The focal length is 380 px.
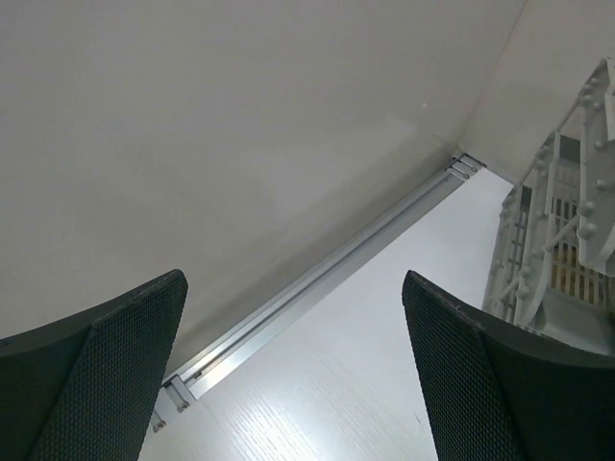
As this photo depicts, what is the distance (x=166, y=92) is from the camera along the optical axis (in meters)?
0.24

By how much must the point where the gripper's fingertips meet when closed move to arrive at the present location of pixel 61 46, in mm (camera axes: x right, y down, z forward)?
(-115, -109, 34)

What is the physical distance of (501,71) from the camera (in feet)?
1.98

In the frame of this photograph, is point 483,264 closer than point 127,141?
No

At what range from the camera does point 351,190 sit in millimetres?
518

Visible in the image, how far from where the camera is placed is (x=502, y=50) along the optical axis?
1.909ft

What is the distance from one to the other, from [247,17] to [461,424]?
10.21 inches

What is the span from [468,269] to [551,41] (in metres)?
0.35

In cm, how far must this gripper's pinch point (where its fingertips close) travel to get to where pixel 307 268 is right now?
40.7

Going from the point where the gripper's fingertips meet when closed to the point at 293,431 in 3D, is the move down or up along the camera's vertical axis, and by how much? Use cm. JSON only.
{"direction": "down", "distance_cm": 19.0}

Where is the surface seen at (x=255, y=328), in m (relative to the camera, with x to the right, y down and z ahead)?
(-0.065, 0.118, 0.468)

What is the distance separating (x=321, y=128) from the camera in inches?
15.29

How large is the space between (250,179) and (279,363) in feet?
0.72

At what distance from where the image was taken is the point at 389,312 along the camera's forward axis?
490mm

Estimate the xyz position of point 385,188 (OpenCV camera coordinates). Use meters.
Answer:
(0.122, -0.071, 0.592)

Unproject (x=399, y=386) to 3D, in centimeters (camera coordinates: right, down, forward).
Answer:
(10.5, 17.4, 43.0)

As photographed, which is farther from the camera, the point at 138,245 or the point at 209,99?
the point at 138,245

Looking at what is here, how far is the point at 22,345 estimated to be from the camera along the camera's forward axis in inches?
2.95

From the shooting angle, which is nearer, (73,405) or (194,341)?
(73,405)

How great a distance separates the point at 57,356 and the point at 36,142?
175 mm

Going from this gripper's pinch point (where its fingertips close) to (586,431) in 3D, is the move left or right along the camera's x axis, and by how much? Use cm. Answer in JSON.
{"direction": "right", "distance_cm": 4.5}

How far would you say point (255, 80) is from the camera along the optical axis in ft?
0.94

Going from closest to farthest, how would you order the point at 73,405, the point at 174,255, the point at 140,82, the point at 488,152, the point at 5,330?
1. the point at 73,405
2. the point at 140,82
3. the point at 5,330
4. the point at 174,255
5. the point at 488,152

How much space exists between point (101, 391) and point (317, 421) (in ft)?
1.16

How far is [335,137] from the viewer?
418mm

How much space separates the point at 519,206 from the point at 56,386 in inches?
23.44

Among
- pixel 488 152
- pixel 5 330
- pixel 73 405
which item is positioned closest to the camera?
pixel 73 405
